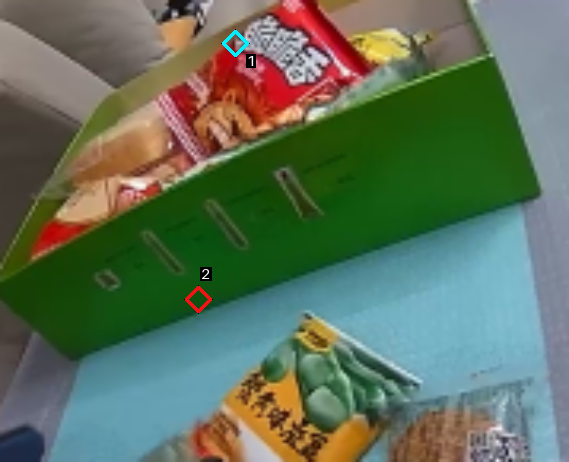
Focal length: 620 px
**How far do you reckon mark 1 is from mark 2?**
~14.3 cm

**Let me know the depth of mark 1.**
~33.5 cm

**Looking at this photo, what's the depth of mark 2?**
~30.3 cm

